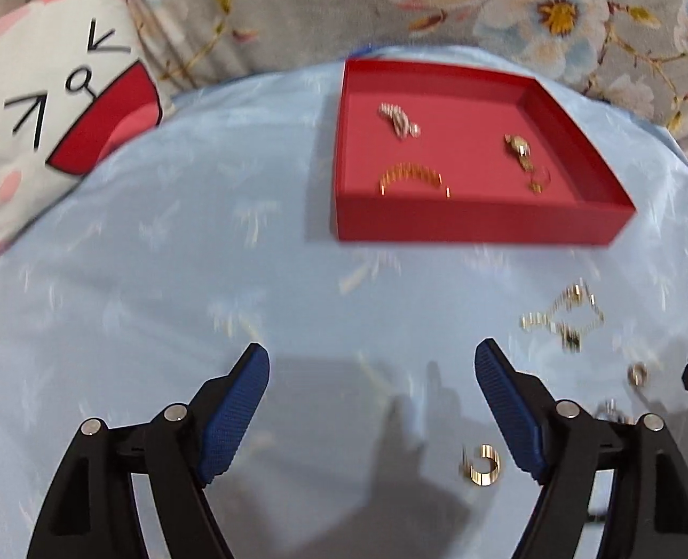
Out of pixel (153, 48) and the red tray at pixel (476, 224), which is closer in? the red tray at pixel (476, 224)
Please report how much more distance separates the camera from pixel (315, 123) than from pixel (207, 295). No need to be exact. 132 mm
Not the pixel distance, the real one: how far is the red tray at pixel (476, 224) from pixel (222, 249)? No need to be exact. 179 mm
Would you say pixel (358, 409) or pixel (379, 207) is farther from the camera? pixel (379, 207)
